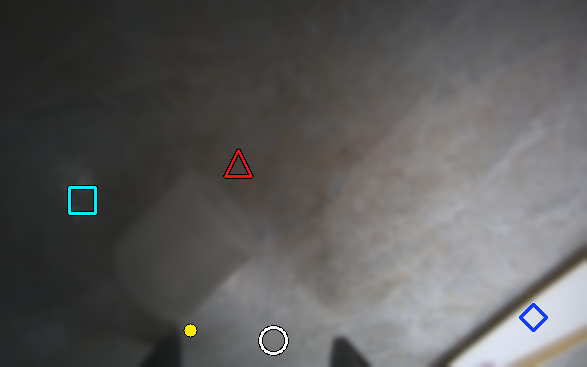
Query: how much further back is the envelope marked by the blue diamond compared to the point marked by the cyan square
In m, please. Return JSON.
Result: {"result_m": 0.116}
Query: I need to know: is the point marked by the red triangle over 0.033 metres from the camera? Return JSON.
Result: {"result": true}
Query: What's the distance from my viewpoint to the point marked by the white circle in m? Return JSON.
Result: {"result_m": 0.106}
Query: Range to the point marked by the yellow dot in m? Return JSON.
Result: {"result_m": 0.088}
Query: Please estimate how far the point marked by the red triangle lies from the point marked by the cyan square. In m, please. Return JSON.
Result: {"result_m": 0.042}
